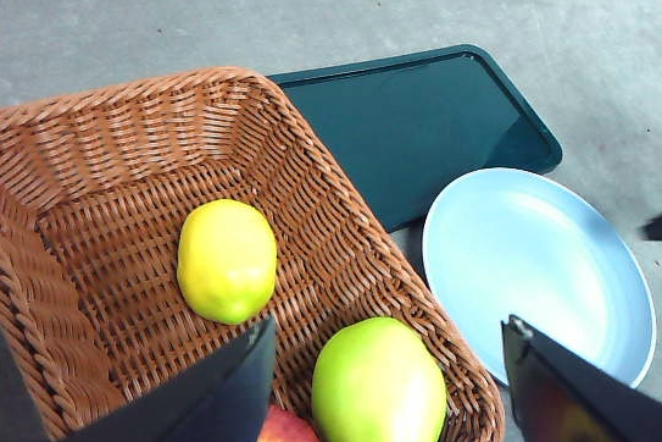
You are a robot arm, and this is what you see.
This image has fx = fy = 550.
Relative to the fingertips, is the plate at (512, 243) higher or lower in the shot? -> higher
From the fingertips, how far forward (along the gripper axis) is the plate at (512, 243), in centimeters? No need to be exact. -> 31
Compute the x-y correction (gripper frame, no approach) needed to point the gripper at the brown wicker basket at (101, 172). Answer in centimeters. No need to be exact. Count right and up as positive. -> (-18, -2)
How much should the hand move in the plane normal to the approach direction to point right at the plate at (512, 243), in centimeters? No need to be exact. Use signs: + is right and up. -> (+10, -11)
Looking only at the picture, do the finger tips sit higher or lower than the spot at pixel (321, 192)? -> lower
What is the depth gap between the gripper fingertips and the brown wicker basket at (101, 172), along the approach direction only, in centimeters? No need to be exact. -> 22
